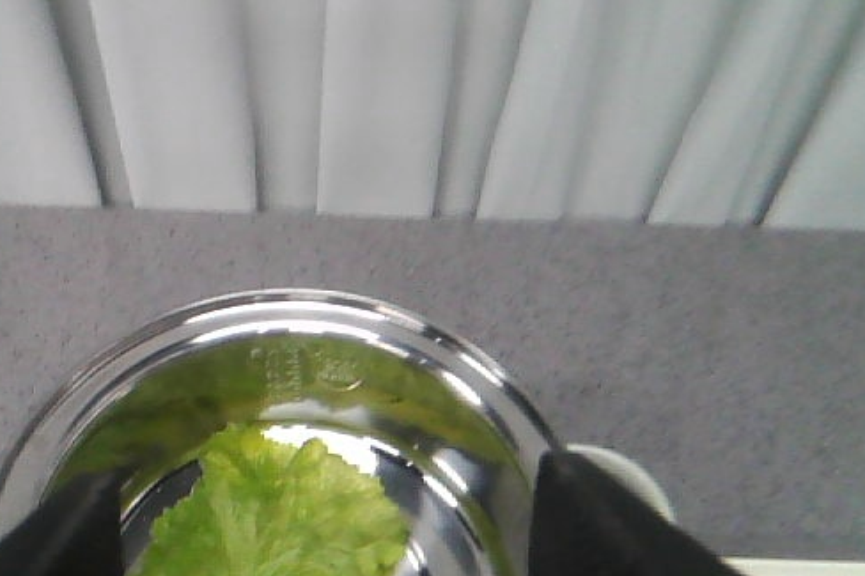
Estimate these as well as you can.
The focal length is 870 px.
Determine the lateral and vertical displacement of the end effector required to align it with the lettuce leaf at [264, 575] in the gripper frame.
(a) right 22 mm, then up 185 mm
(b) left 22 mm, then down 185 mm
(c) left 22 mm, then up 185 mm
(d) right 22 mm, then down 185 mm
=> (b)
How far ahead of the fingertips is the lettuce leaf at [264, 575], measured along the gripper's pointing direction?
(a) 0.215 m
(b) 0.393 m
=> (a)
